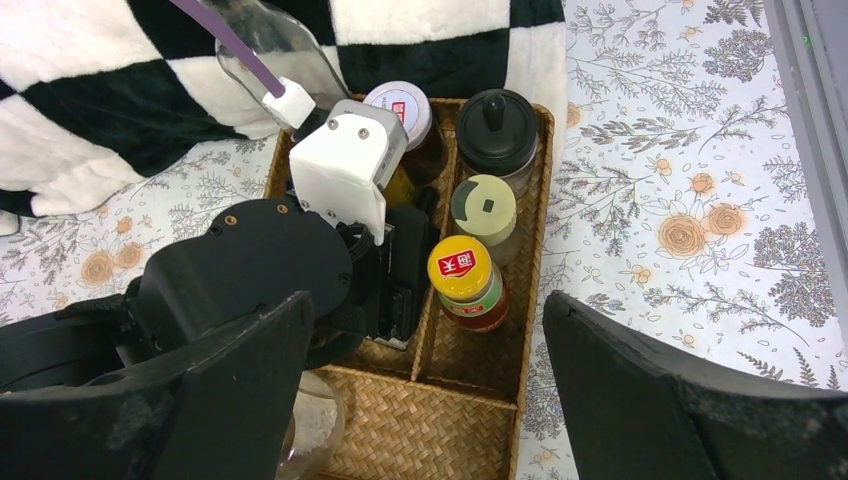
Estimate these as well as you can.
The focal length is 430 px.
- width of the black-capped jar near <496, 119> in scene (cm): 6.1
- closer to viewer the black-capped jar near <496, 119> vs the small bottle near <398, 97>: black-capped jar
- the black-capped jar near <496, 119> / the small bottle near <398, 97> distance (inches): 3.7
